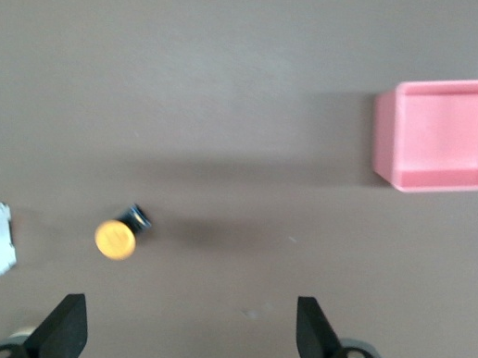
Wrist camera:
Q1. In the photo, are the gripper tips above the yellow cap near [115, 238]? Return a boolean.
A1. False.

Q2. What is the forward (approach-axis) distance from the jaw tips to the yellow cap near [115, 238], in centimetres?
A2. Still 19.8 cm.

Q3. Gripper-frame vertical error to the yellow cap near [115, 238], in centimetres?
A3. It's 2.7 cm down in the gripper's frame.

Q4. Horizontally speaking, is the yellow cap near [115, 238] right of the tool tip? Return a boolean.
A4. False

